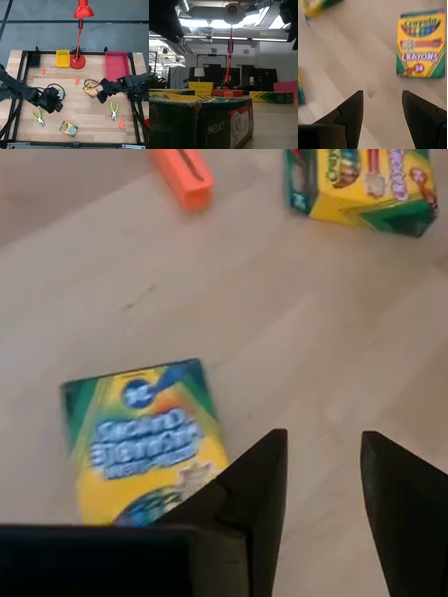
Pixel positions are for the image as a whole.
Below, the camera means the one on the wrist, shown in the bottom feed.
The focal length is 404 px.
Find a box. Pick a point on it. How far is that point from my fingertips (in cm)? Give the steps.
Where the fingertips would meet: at (322, 447), depth: about 11.0 cm
Box: at (138, 441), depth: about 20.0 cm
Ahead = object depth - fingertip depth = 20.0 - 11.0 = 9.0 cm
Right of the fingertips: about -8.3 cm
Down from the fingertips: about 1.3 cm
Total distance = sqrt(ahead^2 + right^2 + down^2) = sqrt(9.0^2 + (-8.3)^2 + 1.3^2) = 12.3 cm
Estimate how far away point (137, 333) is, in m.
0.246
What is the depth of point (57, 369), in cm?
22.8
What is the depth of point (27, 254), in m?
0.244
